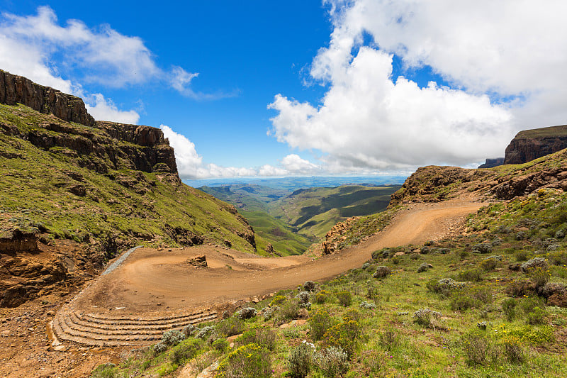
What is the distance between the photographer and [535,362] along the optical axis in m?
5.23

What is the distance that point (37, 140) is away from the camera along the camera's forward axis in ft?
153

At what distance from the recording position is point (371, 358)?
643cm

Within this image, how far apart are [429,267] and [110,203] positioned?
5815 cm

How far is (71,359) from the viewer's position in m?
11.6

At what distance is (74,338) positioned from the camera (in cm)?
1316

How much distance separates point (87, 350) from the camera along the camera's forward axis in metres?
12.3

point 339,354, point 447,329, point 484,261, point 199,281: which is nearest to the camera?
point 339,354

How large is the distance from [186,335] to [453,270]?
19.2 metres

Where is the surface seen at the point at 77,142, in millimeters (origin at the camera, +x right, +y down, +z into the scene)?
(-57670, -12904, 55188)

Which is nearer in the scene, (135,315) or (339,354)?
(339,354)

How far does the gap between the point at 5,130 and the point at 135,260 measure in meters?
44.7

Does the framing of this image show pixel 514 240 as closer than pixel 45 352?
No

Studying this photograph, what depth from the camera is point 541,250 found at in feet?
42.5

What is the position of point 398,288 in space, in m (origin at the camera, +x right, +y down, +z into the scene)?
(7.92, 6.83, 13.55)

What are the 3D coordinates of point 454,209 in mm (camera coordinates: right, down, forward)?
(28478, 3420, 32781)

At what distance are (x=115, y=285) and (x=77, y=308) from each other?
13.7ft

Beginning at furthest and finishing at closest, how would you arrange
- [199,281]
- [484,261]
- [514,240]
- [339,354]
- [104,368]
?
[199,281] → [514,240] → [484,261] → [104,368] → [339,354]

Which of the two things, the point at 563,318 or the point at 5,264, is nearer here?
the point at 563,318

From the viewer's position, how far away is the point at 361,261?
2539 cm

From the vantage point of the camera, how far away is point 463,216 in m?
28.7

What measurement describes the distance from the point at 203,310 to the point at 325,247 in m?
25.2

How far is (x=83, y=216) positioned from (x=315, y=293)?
121 ft
